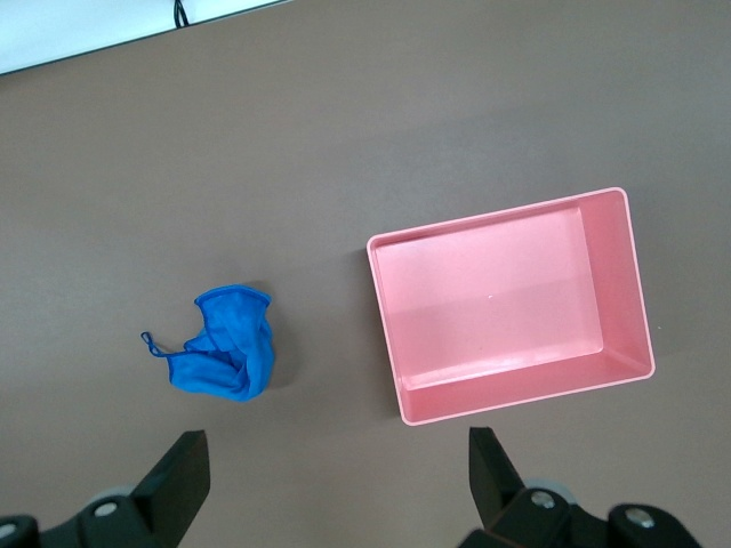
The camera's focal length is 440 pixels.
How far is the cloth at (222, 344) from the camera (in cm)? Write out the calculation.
Physical size: about 16.0 cm
Edges: (194, 300), (256, 395)
Size in the image = sqrt((256 - 194)^2 + (395 - 300)^2) = 113 px
Depth = focal length * physical size / size in the image = 440 * 16.0 / 113 = 62.3 cm
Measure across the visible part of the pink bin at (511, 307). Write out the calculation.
Physical size: about 33.5 cm
Edges: (385, 332), (638, 281)
Size in the image = sqrt((638 - 385)^2 + (332 - 281)^2) = 258 px
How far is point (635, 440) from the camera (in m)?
0.650
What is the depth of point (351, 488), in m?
0.659
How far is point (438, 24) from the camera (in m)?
0.613
